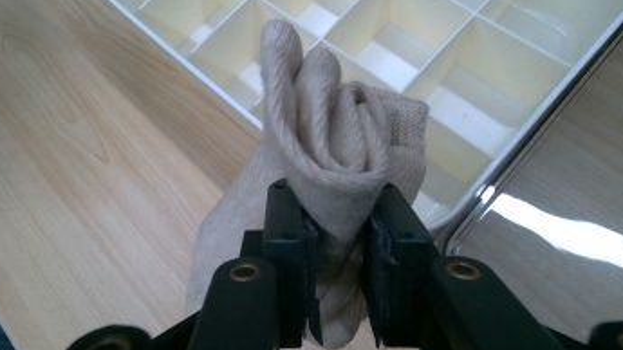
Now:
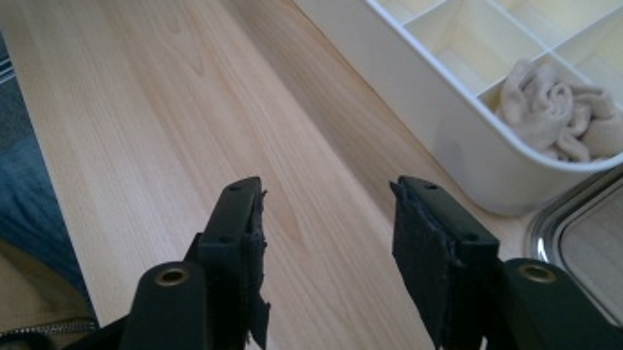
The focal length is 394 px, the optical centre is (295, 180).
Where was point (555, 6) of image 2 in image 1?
[413, 25]
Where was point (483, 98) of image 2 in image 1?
hidden
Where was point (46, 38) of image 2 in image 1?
out of view
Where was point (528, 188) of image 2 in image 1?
hidden
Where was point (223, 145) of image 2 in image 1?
[141, 229]
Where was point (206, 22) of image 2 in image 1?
[99, 105]
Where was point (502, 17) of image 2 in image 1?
[356, 64]
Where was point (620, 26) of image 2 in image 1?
[466, 41]
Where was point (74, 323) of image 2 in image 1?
out of view
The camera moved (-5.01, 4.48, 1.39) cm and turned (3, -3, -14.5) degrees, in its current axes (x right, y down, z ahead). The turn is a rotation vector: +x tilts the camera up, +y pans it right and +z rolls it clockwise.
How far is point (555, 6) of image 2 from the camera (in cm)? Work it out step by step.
Same point in image 1: (413, 25)
Lens distortion: small
With the camera's turn undone = (413, 25) rotated by (-3, 3, 14.5) degrees = (466, 82)
Shift in x = 466 − 555 = -89 px
Pixels from centre = 466 − 295 = 171 px
Depth = (focal length × move right − pixels from centre × move ahead) / shift = (394 × (-5.01) − 171 × 1.39) / (-89) = (-1973.94 − 237.69) / (-89) = -2211.63 / (-89) = 24.8 cm
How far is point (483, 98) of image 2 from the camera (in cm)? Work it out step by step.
Same point in image 1: hidden, so can't triangulate
Depth by eye ≈ 19.2 cm
